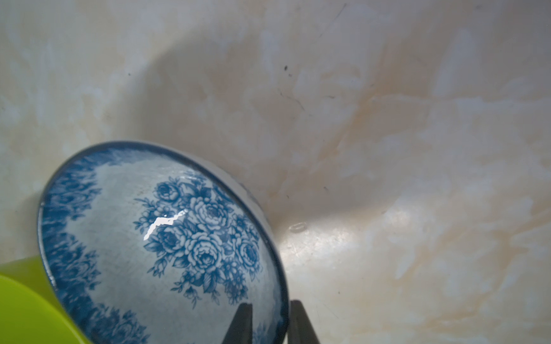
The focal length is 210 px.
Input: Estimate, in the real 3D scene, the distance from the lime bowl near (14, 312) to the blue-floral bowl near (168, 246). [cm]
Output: 8.3
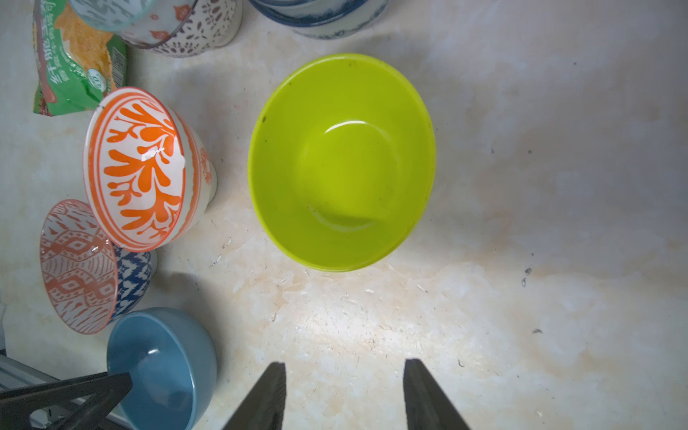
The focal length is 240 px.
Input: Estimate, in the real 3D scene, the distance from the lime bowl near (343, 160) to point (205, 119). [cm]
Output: 14.6
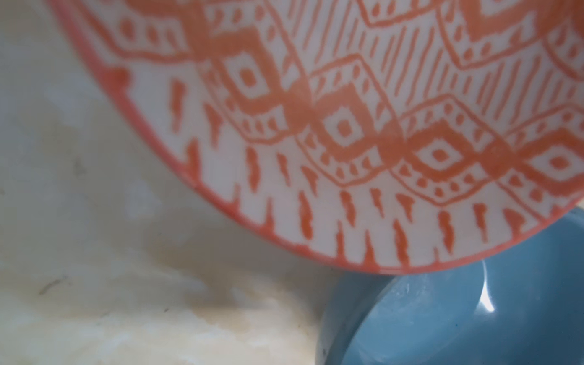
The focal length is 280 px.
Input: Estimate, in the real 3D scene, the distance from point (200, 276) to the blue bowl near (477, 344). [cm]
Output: 12.9
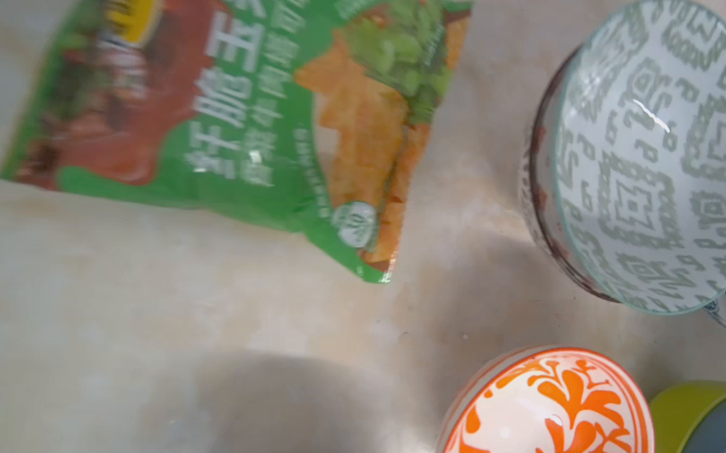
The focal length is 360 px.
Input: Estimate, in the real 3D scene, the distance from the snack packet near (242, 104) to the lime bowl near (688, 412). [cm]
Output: 26.3
